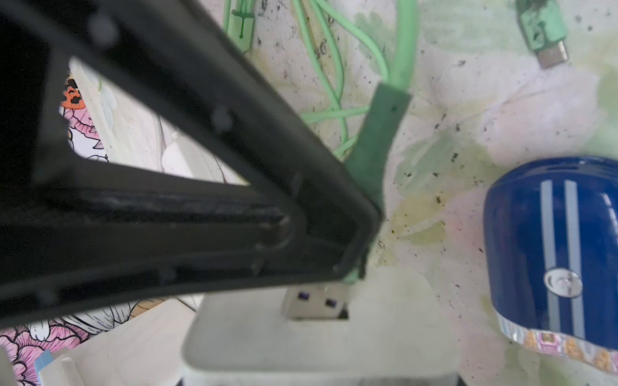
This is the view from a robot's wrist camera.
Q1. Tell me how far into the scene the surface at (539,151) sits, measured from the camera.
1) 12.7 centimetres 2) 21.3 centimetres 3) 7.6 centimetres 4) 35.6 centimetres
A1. 1

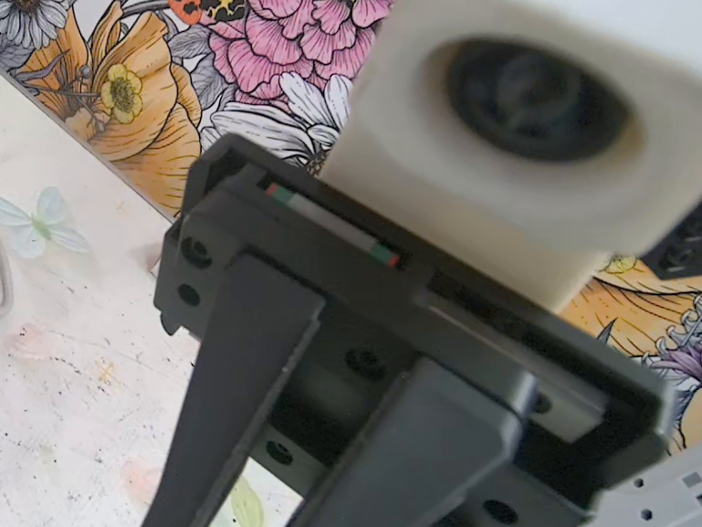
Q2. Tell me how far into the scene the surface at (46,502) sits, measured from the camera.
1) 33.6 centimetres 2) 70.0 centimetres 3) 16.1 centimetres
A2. 1

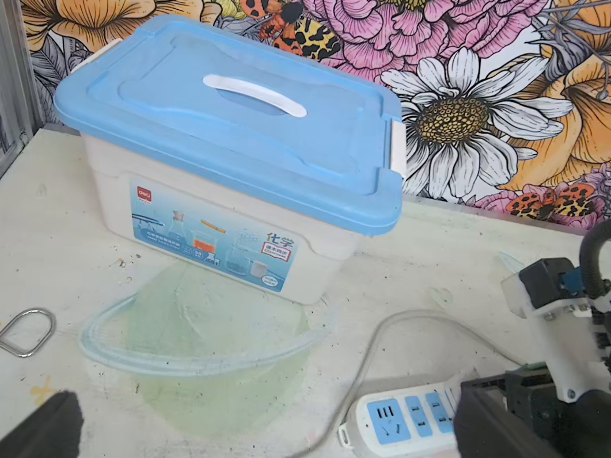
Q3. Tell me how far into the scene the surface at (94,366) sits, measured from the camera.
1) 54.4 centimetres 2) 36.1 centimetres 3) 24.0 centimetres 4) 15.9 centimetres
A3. 2

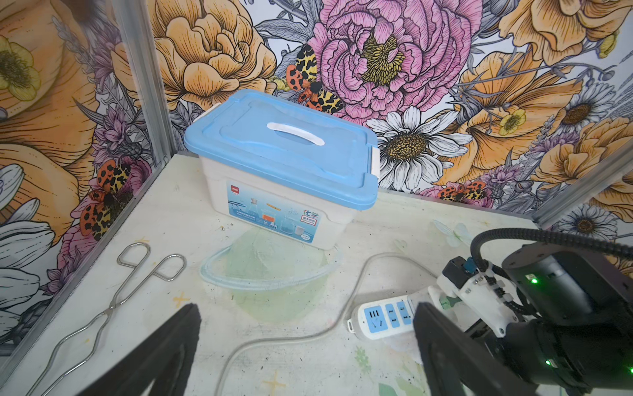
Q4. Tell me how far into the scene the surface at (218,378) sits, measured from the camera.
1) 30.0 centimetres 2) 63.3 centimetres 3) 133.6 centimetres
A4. 1

